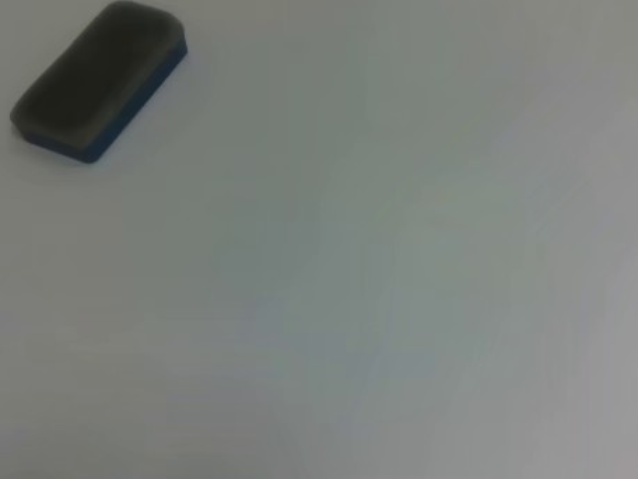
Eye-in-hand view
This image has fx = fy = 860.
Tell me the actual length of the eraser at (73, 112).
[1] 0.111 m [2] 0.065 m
1
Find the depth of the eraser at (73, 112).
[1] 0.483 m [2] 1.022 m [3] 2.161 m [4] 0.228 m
1
